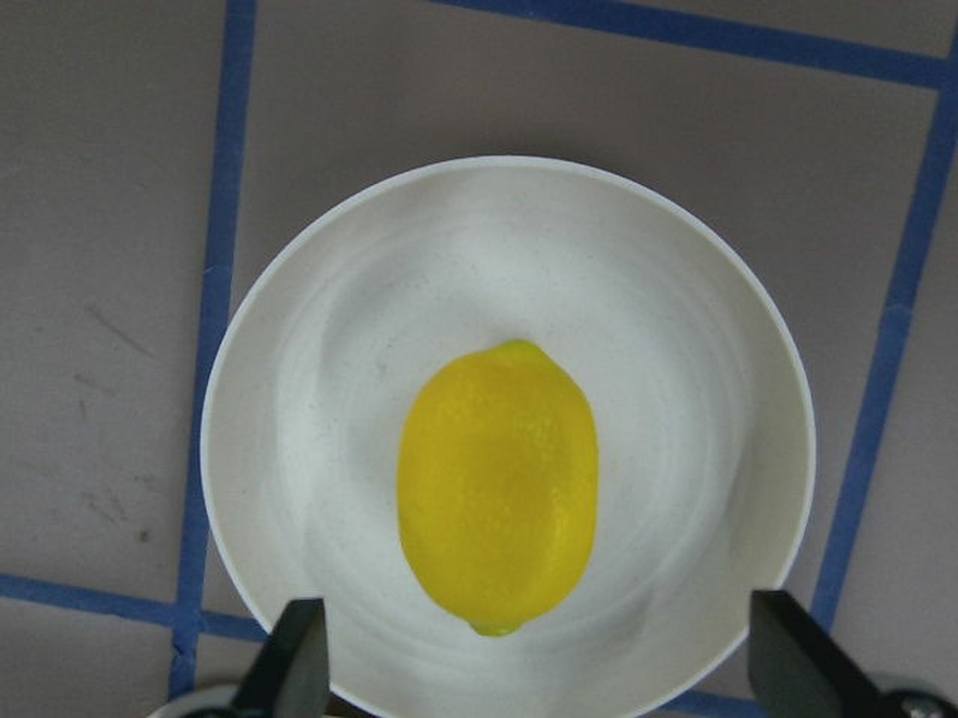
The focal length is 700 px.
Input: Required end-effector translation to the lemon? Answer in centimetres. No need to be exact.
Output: 1 cm to the left, 2 cm up and 3 cm forward to reach the lemon.
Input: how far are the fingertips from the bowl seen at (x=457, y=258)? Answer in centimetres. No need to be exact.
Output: The gap is 12 cm.
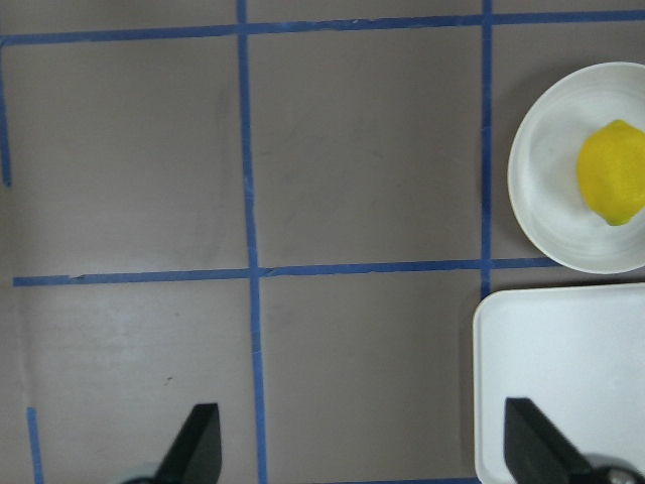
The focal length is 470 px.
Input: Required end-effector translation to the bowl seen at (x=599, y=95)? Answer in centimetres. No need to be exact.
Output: 25 cm to the right, 17 cm up and 31 cm forward to reach the bowl seen at (x=599, y=95).
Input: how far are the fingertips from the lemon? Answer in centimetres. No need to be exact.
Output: The gap is 38 cm.
